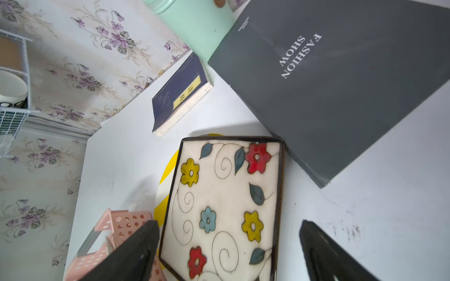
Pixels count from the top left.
Q1. you're the gripper. is the blue book at column 186, row 87 less than 60cm from your fingertips?
Options: No | Yes
A1. Yes

Q2. Which way should the end effector shift to line up with the flowered square dish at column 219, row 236, left or right?
Options: left | right
A2. left

Q3. fingertips to the flowered square dish, forward component along the approach axis only?
Options: 3.7cm | 8.0cm | 17.4cm
A3. 8.0cm

Q4. wrist cam says up or down from the gripper's centerline for the flowered square dish?
Options: up | down
A4. down

